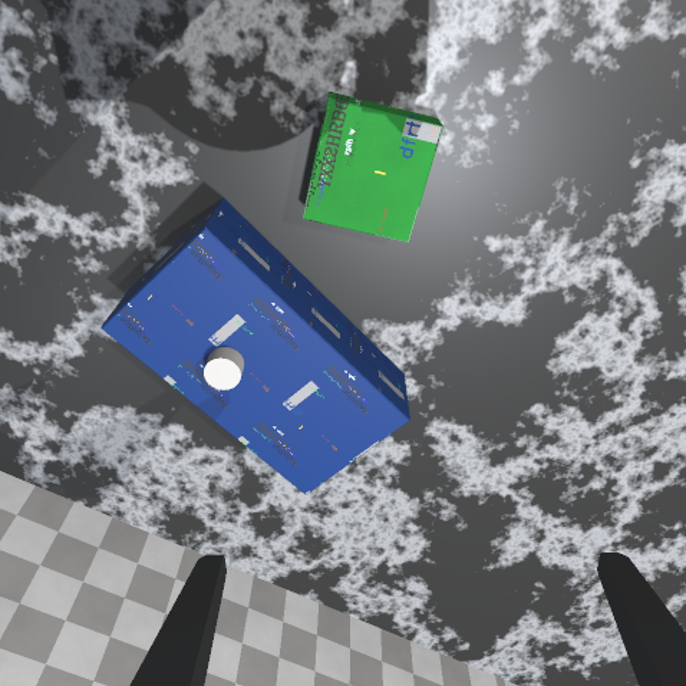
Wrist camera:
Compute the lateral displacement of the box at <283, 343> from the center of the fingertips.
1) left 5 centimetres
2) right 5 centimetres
1
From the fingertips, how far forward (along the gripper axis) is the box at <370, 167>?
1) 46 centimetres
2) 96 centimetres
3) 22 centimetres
3
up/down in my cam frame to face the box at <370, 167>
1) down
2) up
2
